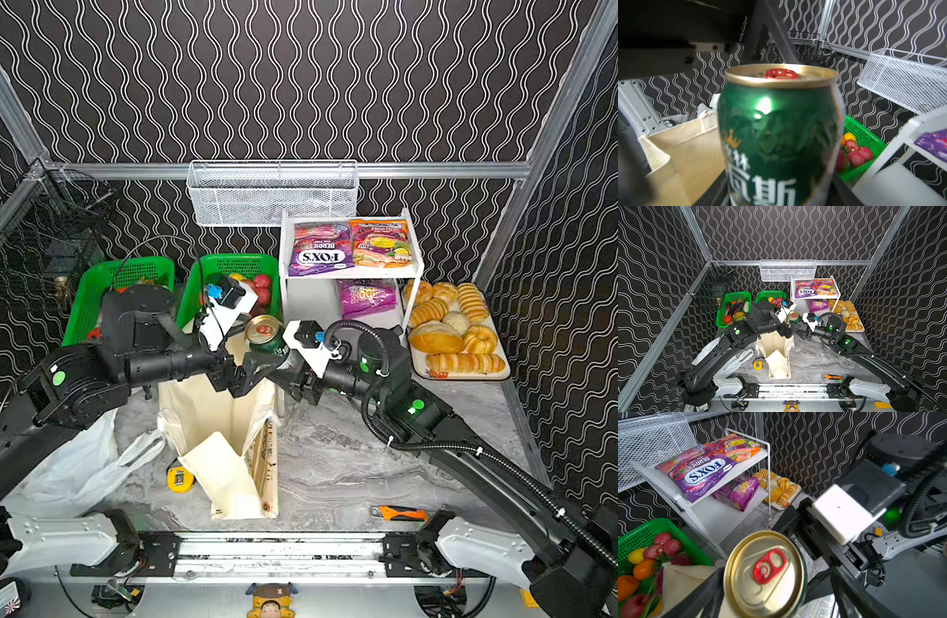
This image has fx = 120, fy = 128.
Q1. Find the offset of the green can @ [766, 572] from the fingertip point, expressed in the gripper frame.
A1. 9 mm to the left; 14 mm up; 8 mm back

